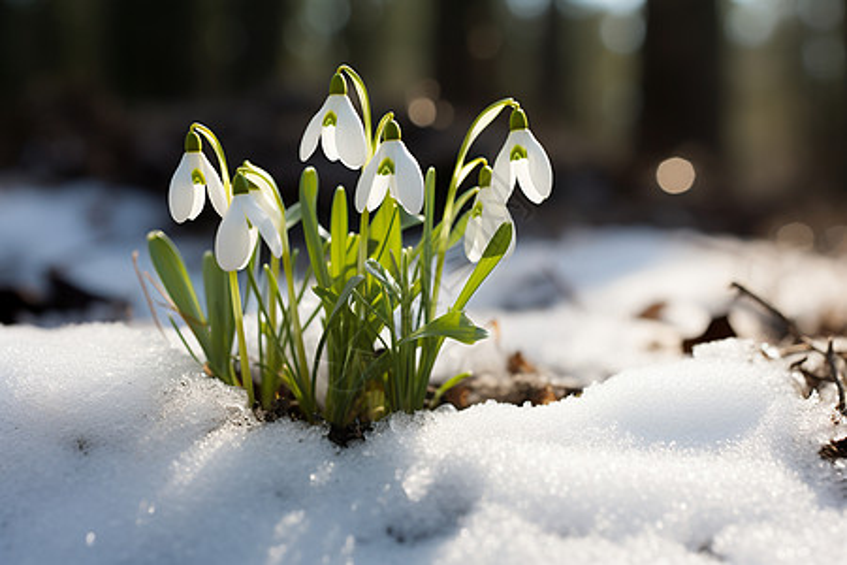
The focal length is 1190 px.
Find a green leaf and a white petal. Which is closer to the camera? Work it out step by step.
Green leaf: at (219, 315), depth ~ 41.8 cm
White petal: at (535, 168), depth ~ 38.0 cm
Depths: 38.0 < 41.8
Closer to the camera: white petal
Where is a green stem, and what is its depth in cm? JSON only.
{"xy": [460, 177], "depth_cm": 40.0}
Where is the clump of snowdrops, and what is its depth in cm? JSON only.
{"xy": [343, 262], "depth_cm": 41.6}
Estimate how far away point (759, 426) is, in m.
0.399
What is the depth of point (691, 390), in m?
0.418
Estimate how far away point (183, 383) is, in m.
0.407
